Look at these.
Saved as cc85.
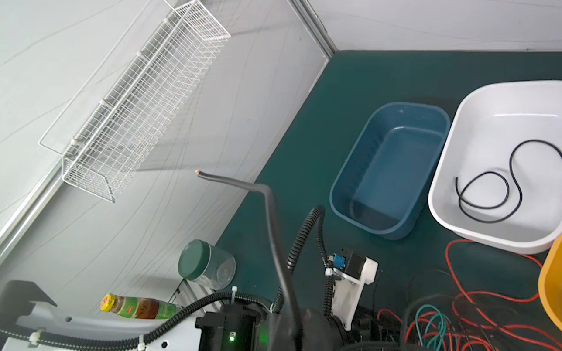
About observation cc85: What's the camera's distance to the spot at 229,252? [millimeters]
roughly 779 millimeters
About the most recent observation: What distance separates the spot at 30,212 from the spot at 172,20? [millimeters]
roughly 456 millimeters
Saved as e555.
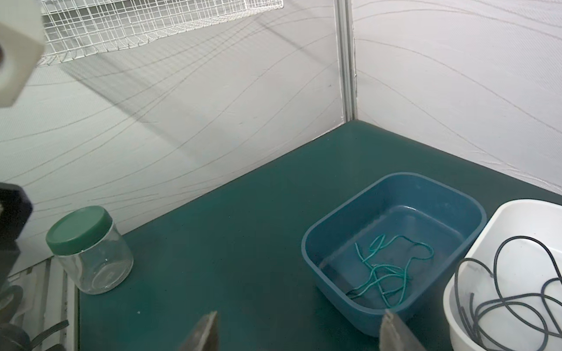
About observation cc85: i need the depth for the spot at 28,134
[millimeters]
roughly 573 millimeters
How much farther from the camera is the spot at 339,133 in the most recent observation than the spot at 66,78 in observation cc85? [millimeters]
218 millimeters
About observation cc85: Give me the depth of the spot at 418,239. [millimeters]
roughly 492 millimeters
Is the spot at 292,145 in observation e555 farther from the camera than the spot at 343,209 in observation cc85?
yep
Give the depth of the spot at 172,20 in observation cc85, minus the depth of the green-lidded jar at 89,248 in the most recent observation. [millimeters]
186 millimeters
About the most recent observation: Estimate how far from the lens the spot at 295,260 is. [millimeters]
roughly 475 millimeters
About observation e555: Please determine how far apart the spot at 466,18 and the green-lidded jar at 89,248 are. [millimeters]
roughly 717 millimeters
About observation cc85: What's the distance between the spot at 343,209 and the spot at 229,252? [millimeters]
roughly 346 millimeters
